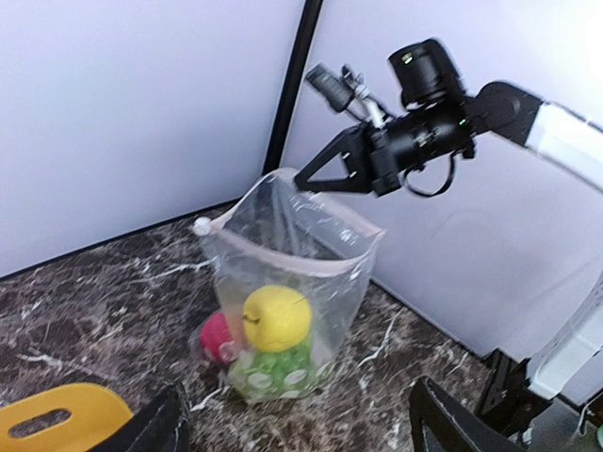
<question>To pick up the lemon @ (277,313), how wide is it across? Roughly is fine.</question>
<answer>I'd put it at 0.07 metres.</answer>
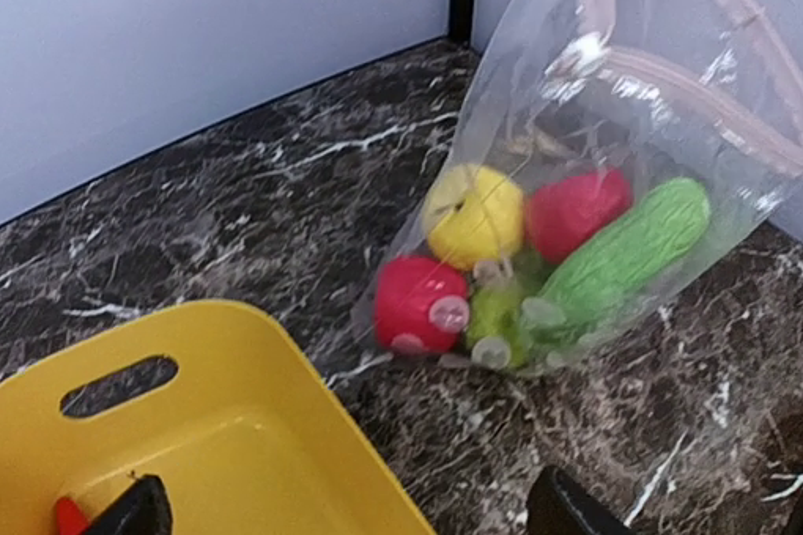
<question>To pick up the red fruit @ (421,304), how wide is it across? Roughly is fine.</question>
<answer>I'd put it at 0.06 metres.</answer>
